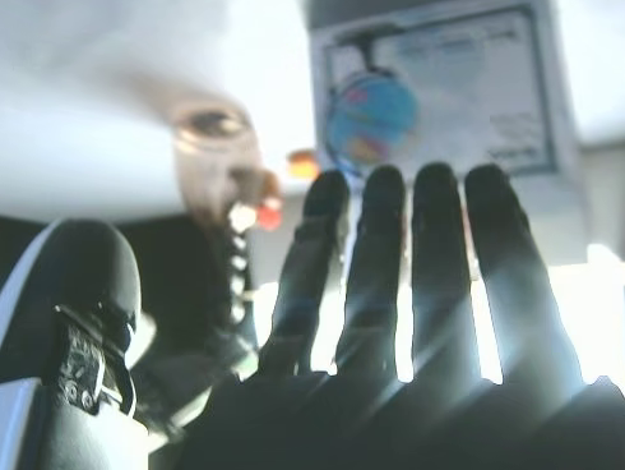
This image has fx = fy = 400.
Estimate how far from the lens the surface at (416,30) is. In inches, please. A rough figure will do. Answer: Approximately 9 in.
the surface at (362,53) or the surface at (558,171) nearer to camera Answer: The surface at (558,171).
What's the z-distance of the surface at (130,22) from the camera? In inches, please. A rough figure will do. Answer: Approximately 9 in.
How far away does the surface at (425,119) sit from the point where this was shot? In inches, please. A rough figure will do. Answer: Approximately 9 in.
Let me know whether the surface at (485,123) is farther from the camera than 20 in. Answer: No.
